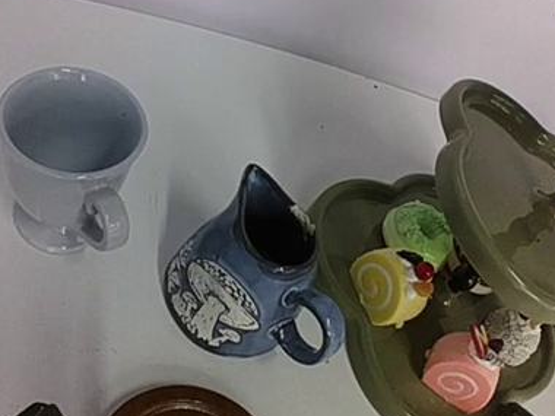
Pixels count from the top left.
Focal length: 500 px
The spot at (529, 22) — depth?
(A) 58.4 centimetres (B) 35.3 centimetres
A
Estimate depth: the spot at (263, 269).
(A) 27.0 centimetres (B) 4.2 centimetres (C) 7.8 centimetres (D) 14.5 centimetres
A
For this image, determine the depth of the spot at (545, 98).
(A) 47.4 centimetres (B) 70.4 centimetres (C) 31.9 centimetres
B
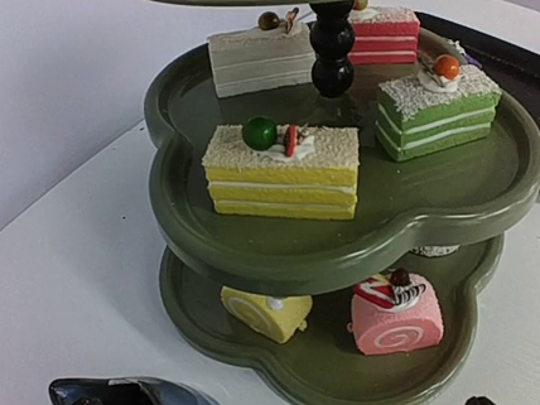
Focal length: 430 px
The spot at (203, 391) — depth?
(A) 42.6 centimetres (B) 27.7 centimetres (C) 65.5 centimetres
B
Estimate depth: the spot at (341, 217).
(A) 74.9 centimetres (B) 19.0 centimetres (C) 37.7 centimetres (D) 9.6 centimetres
B
For this image, determine the depth of the spot at (63, 340).
(A) 32.0 centimetres (B) 16.7 centimetres (C) 61.3 centimetres
A
